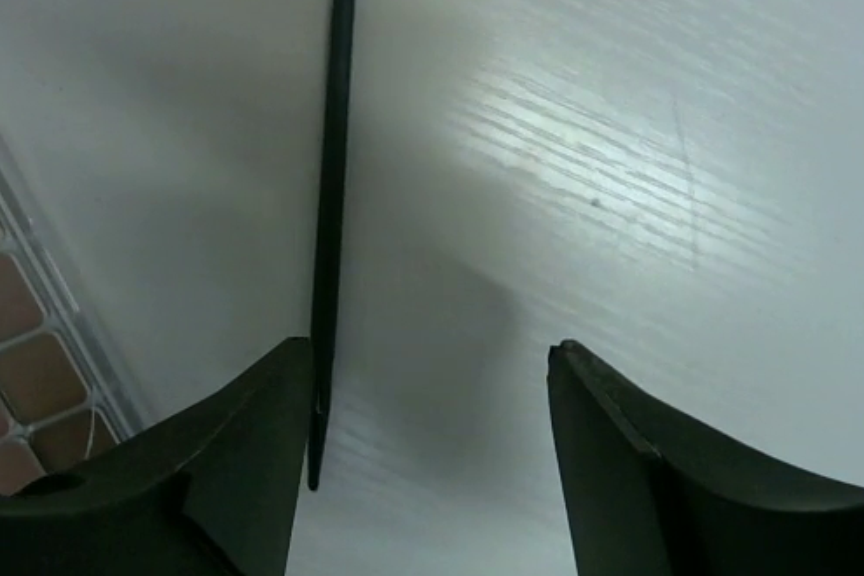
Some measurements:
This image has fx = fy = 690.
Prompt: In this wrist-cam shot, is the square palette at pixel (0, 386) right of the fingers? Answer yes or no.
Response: no

